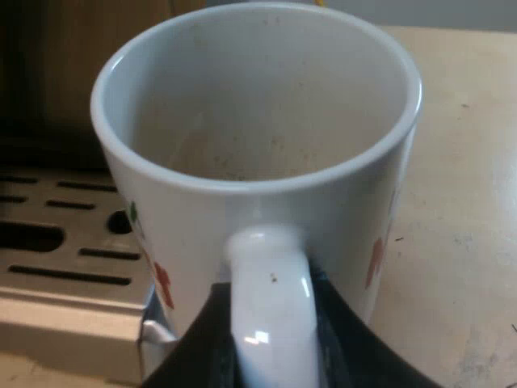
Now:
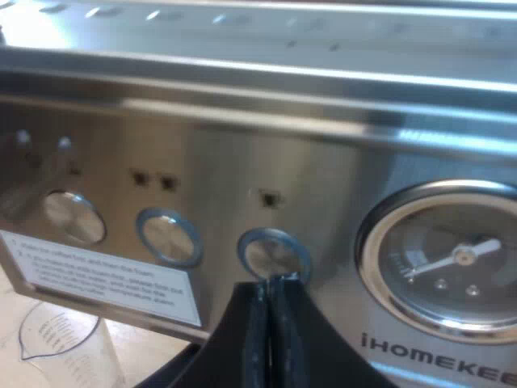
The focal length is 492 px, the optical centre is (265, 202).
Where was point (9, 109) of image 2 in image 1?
out of view
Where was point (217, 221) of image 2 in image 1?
out of view
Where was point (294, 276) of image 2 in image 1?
out of view
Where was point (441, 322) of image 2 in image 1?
out of view
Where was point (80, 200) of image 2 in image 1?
out of view
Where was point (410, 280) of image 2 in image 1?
out of view
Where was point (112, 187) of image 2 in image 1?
out of view
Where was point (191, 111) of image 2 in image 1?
out of view
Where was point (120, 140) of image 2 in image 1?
out of view
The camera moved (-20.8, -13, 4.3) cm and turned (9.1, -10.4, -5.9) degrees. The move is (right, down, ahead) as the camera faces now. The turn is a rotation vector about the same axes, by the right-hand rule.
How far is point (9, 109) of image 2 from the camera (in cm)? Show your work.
Match in image 1: out of view, so can't triangulate
Estimated depth ≈ 12.4 cm
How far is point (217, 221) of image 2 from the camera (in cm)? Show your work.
Match in image 1: out of view, so can't triangulate
Estimated depth ≈ 12.4 cm
